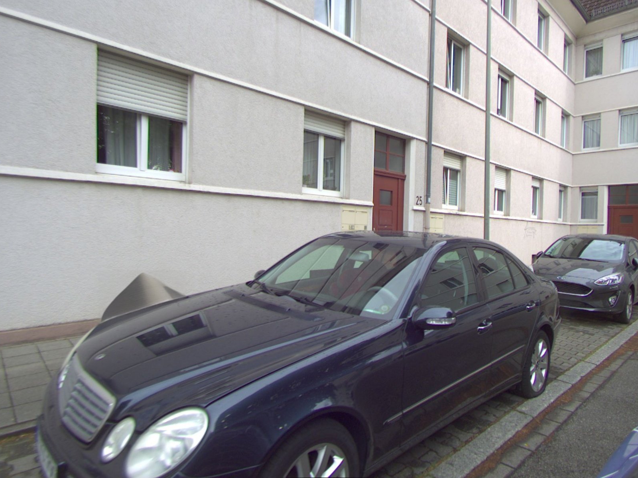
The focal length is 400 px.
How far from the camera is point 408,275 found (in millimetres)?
4559

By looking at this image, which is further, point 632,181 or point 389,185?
point 632,181

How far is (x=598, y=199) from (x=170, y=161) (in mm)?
17869

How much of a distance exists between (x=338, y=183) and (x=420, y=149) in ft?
8.21

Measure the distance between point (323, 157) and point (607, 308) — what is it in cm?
540

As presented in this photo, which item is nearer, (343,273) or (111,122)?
(343,273)

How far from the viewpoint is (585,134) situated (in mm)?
16987

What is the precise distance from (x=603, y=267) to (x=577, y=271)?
0.45m

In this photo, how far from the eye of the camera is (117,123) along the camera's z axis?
5523mm

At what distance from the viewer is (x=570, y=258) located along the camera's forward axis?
7215mm

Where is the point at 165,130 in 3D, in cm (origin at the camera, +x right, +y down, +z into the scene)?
(-229, -157, 595)

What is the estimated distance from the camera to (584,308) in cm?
666

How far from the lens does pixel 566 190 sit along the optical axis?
16971mm

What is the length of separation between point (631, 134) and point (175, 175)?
1829 cm

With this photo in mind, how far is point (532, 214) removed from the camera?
46.8 ft

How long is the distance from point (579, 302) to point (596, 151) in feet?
43.7

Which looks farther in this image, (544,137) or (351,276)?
(544,137)

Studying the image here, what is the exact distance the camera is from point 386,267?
377 cm

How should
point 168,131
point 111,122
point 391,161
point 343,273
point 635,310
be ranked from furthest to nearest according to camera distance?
point 391,161 → point 635,310 → point 168,131 → point 111,122 → point 343,273

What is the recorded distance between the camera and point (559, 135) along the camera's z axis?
15.7 meters

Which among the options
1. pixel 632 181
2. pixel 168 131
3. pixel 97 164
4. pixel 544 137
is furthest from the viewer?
pixel 632 181

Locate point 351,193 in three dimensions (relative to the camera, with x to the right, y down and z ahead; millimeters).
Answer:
(646, -868, 7780)

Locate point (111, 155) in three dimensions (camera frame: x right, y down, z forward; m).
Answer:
(-2.81, -1.09, 5.43)
